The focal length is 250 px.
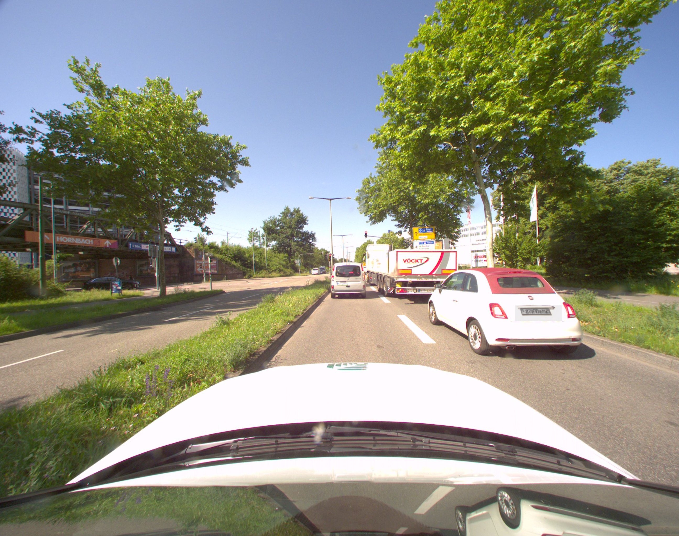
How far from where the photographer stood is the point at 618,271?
13530 millimetres

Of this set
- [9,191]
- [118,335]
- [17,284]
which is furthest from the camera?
[17,284]

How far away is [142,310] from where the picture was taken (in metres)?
11.5

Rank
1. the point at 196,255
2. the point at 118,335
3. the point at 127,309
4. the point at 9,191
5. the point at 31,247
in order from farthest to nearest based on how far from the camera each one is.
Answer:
1. the point at 196,255
2. the point at 31,247
3. the point at 9,191
4. the point at 127,309
5. the point at 118,335

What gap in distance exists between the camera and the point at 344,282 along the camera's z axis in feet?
40.7

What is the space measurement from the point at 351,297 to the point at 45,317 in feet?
38.5

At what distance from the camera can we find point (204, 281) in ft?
130

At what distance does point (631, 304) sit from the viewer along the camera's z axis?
777 cm

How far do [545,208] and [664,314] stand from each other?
51177 mm

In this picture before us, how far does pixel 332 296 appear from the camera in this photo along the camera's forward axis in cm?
1262

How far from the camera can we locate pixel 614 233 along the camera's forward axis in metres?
12.9

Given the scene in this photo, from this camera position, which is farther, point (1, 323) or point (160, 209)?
point (160, 209)

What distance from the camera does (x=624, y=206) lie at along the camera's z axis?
12.6 metres

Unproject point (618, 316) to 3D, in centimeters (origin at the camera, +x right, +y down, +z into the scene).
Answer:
(639, 115, 591)

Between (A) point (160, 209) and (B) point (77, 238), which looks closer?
(A) point (160, 209)

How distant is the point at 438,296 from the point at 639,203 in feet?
45.4

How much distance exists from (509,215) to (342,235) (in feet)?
178

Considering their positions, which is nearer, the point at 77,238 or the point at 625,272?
the point at 625,272

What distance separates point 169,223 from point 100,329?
45.2 feet

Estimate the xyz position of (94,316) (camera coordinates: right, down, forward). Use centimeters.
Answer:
(-956, 188, 972)

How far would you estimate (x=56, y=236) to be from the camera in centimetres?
2626

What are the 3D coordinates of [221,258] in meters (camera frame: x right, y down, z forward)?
(-23.50, -1.45, 48.66)

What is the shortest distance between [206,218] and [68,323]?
13223 millimetres
